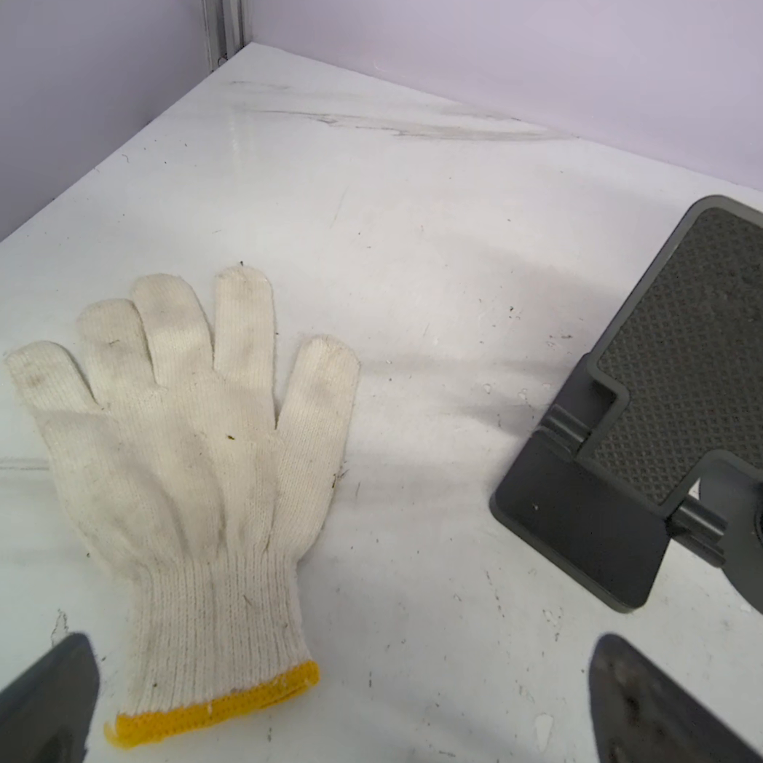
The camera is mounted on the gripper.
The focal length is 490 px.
Prompt: Sighting down the gripper, is the cream knitted glove within 40 mm of that line?
Response: no

Prompt: From the fingertips, how far forward (along the gripper axis) is the cream knitted glove? Tell me briefly.
Response: 106 mm in the pointing direction.

